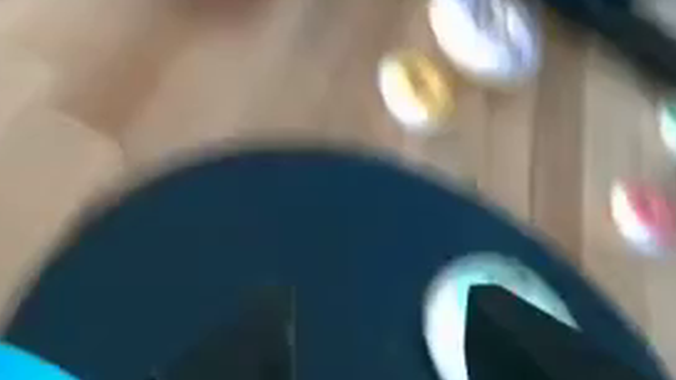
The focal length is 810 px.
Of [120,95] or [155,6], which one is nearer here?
[120,95]

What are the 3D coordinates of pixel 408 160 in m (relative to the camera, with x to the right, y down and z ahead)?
(0.042, -0.018, 0.486)

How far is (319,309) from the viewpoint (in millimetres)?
381

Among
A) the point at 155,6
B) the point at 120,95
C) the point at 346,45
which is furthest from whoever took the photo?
the point at 346,45

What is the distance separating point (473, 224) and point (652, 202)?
18.8 cm

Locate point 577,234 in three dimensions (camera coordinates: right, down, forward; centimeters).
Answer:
(15.5, 2.9, 52.4)

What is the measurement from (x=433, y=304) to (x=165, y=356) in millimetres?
150

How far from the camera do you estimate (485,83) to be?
1.915ft

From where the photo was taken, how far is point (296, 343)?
14.28 inches

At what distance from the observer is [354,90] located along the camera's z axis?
1.649 ft

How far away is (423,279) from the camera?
42.7cm

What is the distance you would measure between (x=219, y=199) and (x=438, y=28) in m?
0.261

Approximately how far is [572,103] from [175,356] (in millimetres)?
415

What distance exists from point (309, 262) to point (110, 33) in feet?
0.537

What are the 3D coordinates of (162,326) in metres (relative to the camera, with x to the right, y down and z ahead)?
(-0.073, 0.057, 0.336)

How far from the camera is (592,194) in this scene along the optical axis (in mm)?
563

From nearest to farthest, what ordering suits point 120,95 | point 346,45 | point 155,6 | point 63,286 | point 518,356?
point 518,356 → point 63,286 → point 120,95 → point 155,6 → point 346,45

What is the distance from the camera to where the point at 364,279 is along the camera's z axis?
0.406m

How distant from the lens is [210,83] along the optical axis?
1.449 feet

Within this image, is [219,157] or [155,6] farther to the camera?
[155,6]

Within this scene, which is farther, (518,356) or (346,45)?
(346,45)

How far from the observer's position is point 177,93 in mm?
425

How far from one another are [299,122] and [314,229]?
0.249ft
